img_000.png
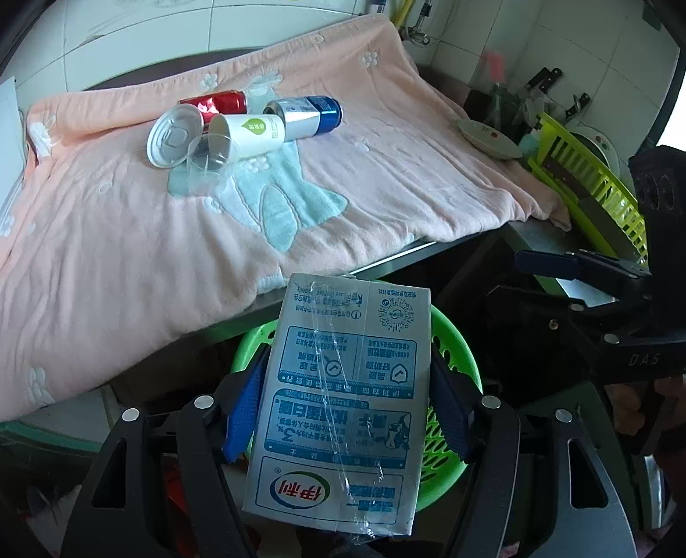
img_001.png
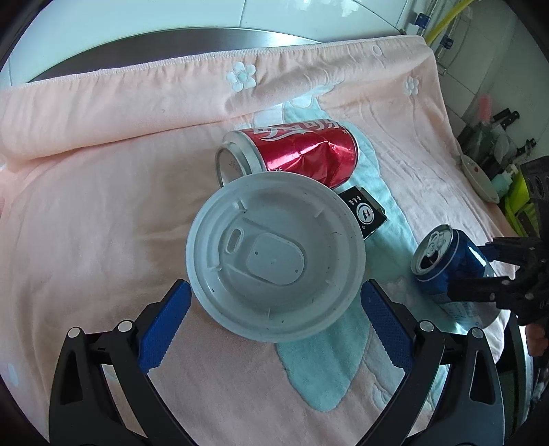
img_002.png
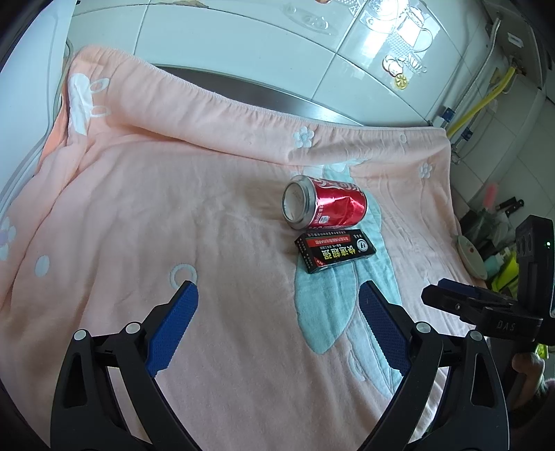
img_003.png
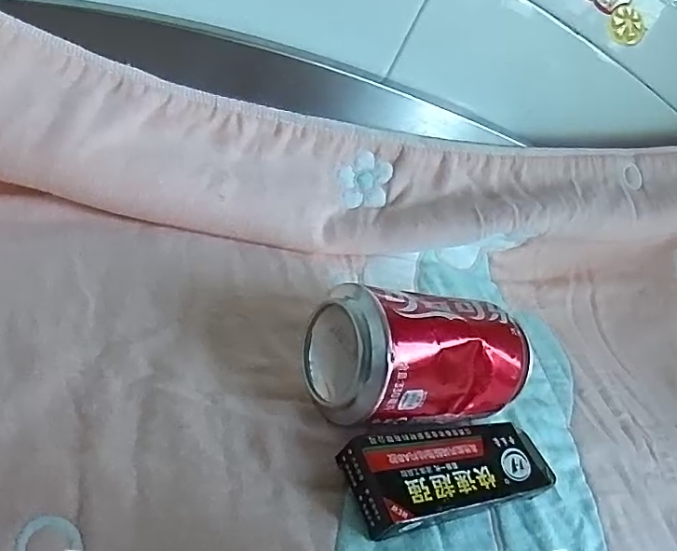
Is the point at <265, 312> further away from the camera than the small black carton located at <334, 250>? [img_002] no
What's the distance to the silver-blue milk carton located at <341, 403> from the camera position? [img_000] Depth: 9.0cm.
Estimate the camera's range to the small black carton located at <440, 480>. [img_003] About 23.9cm.
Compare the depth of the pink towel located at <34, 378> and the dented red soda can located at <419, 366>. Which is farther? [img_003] The dented red soda can lies farther out.
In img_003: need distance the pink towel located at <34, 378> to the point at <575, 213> I'd say 38.6cm.
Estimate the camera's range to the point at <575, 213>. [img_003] It's about 42.4cm away.
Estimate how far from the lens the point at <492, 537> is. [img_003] Roughly 25.2cm.
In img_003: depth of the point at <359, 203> Its depth is about 40.1cm.
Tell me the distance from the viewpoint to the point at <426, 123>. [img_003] Roughly 41.4cm.
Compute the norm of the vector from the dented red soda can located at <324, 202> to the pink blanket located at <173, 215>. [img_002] Estimated: 16.4cm.
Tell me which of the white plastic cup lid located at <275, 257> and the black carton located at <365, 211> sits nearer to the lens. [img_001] The white plastic cup lid is closer.
